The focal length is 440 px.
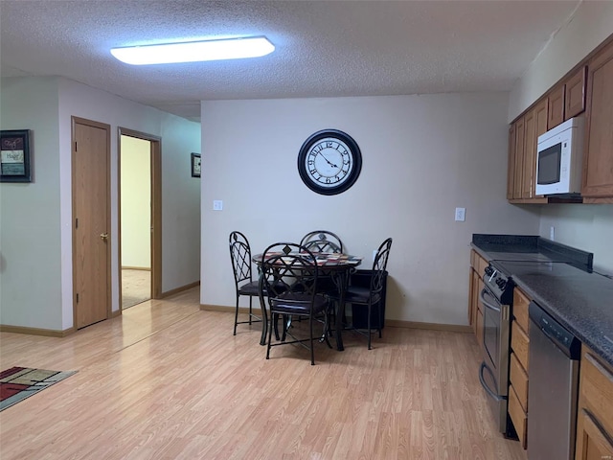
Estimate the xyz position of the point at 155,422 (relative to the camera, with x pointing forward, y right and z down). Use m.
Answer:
(2.46, -0.85, 1.08)

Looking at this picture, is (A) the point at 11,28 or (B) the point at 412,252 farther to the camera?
(B) the point at 412,252

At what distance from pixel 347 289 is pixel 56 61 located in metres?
2.95

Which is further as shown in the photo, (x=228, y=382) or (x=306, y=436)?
(x=228, y=382)

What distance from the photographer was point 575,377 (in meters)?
1.43

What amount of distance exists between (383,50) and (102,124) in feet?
9.40

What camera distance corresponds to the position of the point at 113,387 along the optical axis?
9.44ft

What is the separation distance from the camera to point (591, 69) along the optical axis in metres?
2.10

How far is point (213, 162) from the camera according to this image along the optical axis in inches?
187

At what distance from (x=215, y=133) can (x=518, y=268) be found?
3367 millimetres

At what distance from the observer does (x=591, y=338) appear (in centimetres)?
131

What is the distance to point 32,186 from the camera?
3893 mm

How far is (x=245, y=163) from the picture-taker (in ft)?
15.3

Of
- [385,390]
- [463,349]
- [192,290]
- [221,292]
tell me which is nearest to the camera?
[385,390]

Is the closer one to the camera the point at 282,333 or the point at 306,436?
the point at 306,436

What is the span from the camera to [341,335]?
3779 mm

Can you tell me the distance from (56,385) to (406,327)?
119 inches

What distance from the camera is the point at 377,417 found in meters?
2.55

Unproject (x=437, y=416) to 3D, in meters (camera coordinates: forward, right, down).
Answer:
(2.57, 0.77, 1.09)

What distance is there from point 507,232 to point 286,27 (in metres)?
2.80

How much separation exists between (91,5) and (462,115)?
3.22 m

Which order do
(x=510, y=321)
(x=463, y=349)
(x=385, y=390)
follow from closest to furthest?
(x=510, y=321) → (x=385, y=390) → (x=463, y=349)

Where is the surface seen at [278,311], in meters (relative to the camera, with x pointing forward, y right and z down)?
(3.39, -0.22, 0.64)
